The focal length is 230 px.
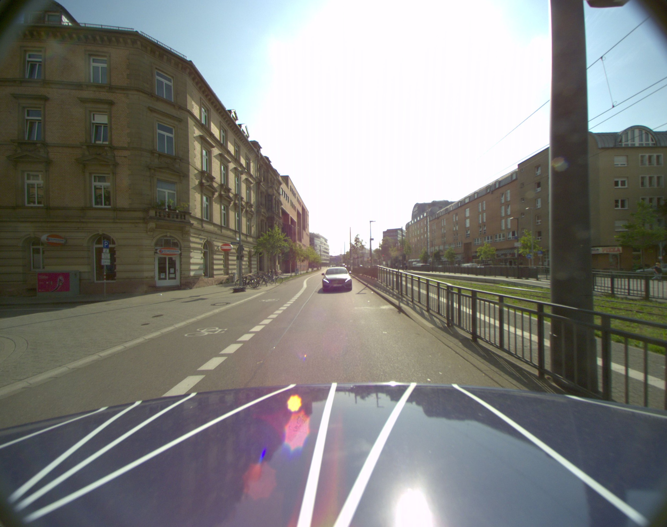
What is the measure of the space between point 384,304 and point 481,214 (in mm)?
58910

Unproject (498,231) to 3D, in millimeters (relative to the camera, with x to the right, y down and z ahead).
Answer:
(34731, -7289, 49751)

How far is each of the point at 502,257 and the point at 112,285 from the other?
58667mm

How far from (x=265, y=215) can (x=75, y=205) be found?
19084 millimetres

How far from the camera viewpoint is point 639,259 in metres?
31.4

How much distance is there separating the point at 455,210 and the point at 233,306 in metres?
71.7

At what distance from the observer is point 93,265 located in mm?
14570

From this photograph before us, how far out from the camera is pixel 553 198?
2720mm

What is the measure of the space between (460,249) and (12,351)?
242 feet

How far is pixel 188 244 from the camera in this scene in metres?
16.5

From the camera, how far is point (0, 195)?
13626 mm

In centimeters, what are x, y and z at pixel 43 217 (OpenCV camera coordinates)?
(-1729, -291, 1389)

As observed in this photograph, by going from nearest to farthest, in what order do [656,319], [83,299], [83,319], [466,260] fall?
[656,319] < [83,319] < [83,299] < [466,260]

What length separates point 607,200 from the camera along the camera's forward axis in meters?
29.8

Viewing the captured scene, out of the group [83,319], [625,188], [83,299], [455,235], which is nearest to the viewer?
[83,319]

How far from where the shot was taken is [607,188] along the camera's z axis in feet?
97.6

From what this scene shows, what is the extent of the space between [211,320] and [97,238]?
43.2 ft

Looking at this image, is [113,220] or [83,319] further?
[113,220]

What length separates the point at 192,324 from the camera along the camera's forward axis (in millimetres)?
7169

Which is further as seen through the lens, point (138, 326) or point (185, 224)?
point (185, 224)

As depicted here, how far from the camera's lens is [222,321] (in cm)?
755

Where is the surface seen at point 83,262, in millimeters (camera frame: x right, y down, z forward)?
(-15249, -222, 14232)

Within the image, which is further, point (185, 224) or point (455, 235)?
point (455, 235)
